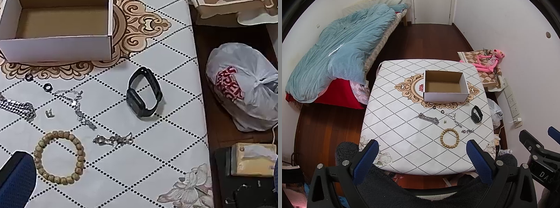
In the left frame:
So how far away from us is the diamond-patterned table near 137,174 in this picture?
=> 14.7 inches
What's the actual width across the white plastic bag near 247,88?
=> 7.7 inches
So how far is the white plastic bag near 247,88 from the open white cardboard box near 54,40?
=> 21.3 inches
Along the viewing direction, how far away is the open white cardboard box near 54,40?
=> 15.2 inches
